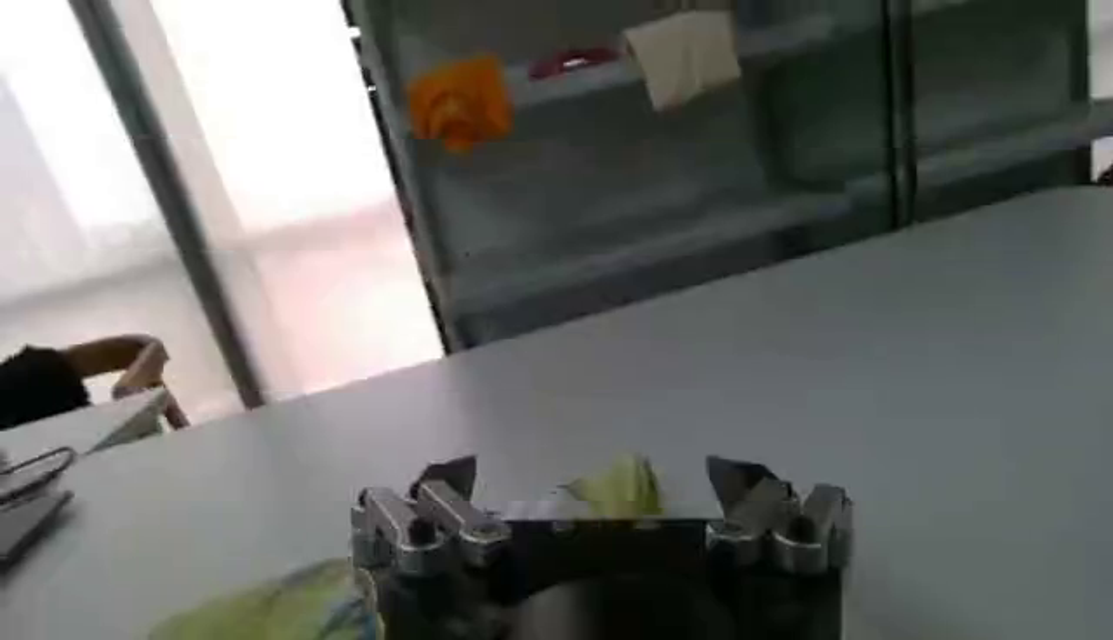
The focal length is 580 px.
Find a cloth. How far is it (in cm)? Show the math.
Location: (682, 46)
Edge pixels: (643, 71), (735, 40)
Apparent span = √((735 − 643)² + (71 − 40)²) = 97 px
Actual span ≈ 19.5 cm
Distance = focal length × actual span ÷ apparent span = 580 × 19.5 ÷ 97 = 116.6 cm
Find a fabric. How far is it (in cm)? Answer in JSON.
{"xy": [44, 392], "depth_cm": 140.6}
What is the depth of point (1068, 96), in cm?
162.6
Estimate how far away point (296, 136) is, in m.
1.548
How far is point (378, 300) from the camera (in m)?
1.689
